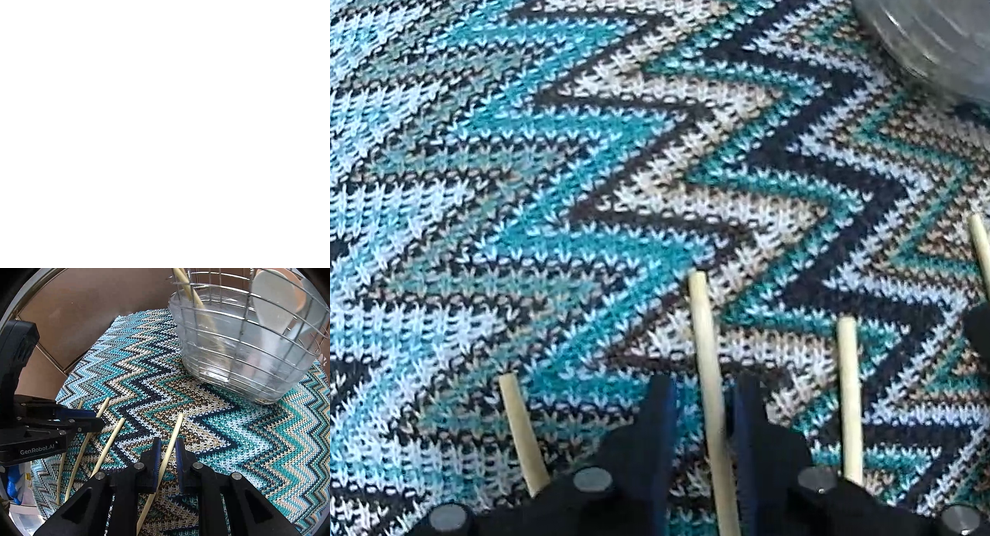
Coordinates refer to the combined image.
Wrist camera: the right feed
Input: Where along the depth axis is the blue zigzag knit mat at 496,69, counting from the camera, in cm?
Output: 13.6 cm.
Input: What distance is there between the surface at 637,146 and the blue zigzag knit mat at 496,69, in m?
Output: 0.054 m.
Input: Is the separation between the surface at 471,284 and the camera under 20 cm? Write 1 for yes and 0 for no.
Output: 1
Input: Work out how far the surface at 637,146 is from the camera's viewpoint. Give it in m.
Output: 0.133 m.
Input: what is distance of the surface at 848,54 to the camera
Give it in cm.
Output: 14.8 cm.
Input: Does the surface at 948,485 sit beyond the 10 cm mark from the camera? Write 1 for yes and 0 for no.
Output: 1
